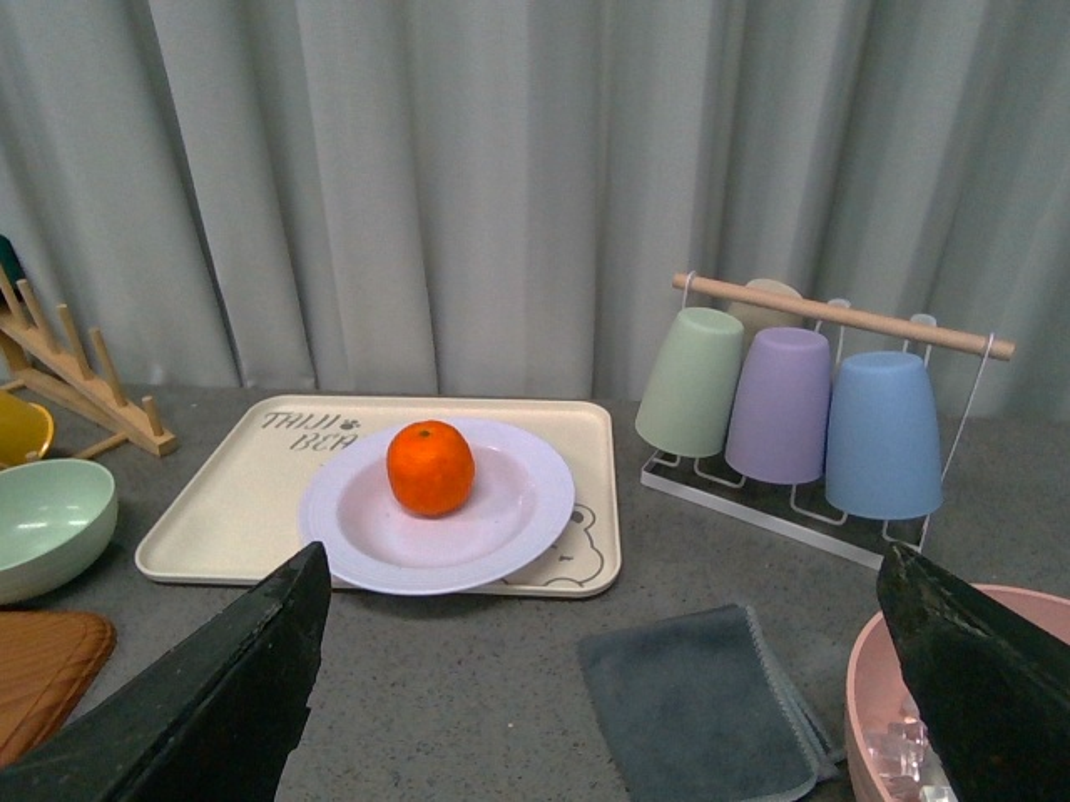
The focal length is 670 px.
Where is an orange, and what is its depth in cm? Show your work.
Pixel: (428, 455)
Opposite edges: (430, 420), (430, 515)
Size in the image = 515 − 420 = 95 px
True size ≈ 7.8 cm
Distance = focal length × true size ÷ size in the image = 670 × 7.8 ÷ 95 = 55.0 cm
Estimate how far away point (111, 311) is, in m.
0.714
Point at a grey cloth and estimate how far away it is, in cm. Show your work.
Pixel: (704, 719)
Opposite edges: (606, 737), (798, 694)
Size in the image = √((798 − 606)² + (737 − 694)²) = 197 px
True size ≈ 11.9 cm
Distance = focal length × true size ÷ size in the image = 670 × 11.9 ÷ 197 = 40.5 cm
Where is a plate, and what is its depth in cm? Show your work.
Pixel: (388, 550)
Opposite edges: (299, 526), (574, 487)
Size in the image = √((574 − 299)² + (526 − 487)²) = 278 px
True size ≈ 21.8 cm
Distance = focal length × true size ÷ size in the image = 670 × 21.8 ÷ 278 = 52.5 cm
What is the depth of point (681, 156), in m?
0.611
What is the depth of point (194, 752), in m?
0.067
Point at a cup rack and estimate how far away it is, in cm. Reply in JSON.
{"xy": [796, 513], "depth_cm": 55.0}
